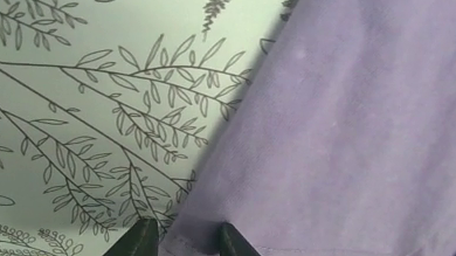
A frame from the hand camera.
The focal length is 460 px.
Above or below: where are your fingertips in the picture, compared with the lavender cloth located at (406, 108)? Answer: Below.
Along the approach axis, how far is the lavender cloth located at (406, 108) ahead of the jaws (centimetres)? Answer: 3.1 centimetres.
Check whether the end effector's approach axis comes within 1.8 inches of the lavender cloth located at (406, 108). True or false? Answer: False.
